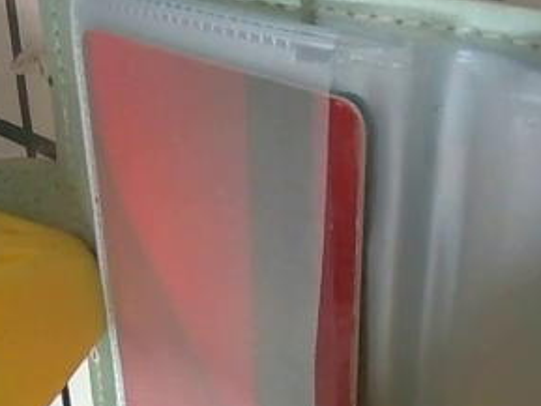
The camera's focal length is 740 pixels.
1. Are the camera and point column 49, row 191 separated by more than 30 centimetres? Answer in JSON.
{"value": false}
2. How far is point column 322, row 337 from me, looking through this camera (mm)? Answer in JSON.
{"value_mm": 93}
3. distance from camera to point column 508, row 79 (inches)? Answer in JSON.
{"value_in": 2.6}
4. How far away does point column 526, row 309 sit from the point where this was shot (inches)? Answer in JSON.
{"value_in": 2.8}
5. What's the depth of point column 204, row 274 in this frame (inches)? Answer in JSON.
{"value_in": 4.3}
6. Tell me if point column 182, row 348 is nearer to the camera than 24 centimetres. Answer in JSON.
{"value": true}
